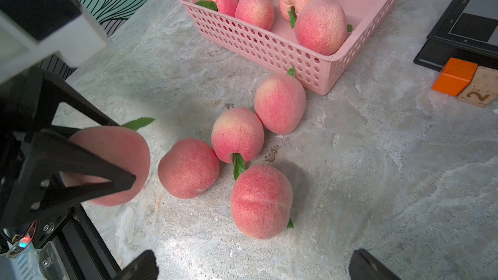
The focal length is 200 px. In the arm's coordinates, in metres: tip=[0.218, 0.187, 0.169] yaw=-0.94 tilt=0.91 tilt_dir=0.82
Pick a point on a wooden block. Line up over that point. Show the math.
Wooden block: at (479, 95)
Spot straight below the gripper: (281, 250)
Offset right in the image ≈ 0.253 m
Offset up in the image ≈ 0.163 m
Image right, in the arm's axes = (cos(yaw), sin(yaw)) = (cos(-0.94), sin(-0.94)) = (0.590, -0.808)
Image up, in the arm's axes = (-sin(yaw), cos(yaw)) = (0.808, 0.590)
Move = offset right × image right + offset up × image up = 0.253 × (0.590, -0.808) + 0.163 × (0.808, 0.590) = (0.281, -0.108) m
Goal = tip + move = (0.218, 0.187) + (0.281, -0.108) = (0.499, 0.079) m
Length of the move = √(0.281² + (-0.108)²) = 0.301 m
Already lined up (within 0.02 m)? 0.301 ≥ 0.02, so no
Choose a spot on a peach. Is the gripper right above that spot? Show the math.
Peach: at (261, 194)
Spot straight below the gripper: (281, 250)
Offset right in the image ≈ -0.012 m
Offset up in the image ≈ 0.052 m
Image right, in the arm's axes = (cos(yaw), sin(yaw)) = (cos(-0.94), sin(-0.94)) = (0.590, -0.808)
Image up, in the arm's axes = (-sin(yaw), cos(yaw)) = (0.808, 0.590)
Move = offset right × image right + offset up × image up = -0.012 × (0.590, -0.808) + 0.052 × (0.808, 0.590) = (0.035, 0.040) m
Goal = tip + move = (0.218, 0.187) + (0.035, 0.040) = (0.253, 0.227) m
Length of the move = √(0.035² + 0.040²) = 0.053 m
Lined up (within 0.02 m)? 0.053 ≥ 0.02, so no
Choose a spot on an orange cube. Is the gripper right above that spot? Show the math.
Orange cube: at (455, 76)
Spot straight below the gripper: (281, 250)
Offset right in the image ≈ 0.230 m
Offset up in the image ≈ 0.186 m
Image right, in the arm's axes = (cos(yaw), sin(yaw)) = (cos(-0.94), sin(-0.94)) = (0.590, -0.808)
Image up, in the arm's axes = (-sin(yaw), cos(yaw)) = (0.808, 0.590)
Move = offset right × image right + offset up × image up = 0.230 × (0.590, -0.808) + 0.186 × (0.808, 0.590) = (0.286, -0.076) m
Goal = tip + move = (0.218, 0.187) + (0.286, -0.076) = (0.504, 0.111) m
Length of the move = √(0.286² + (-0.076)²) = 0.296 m
Lined up (within 0.02 m)? 0.296 ≥ 0.02, so no
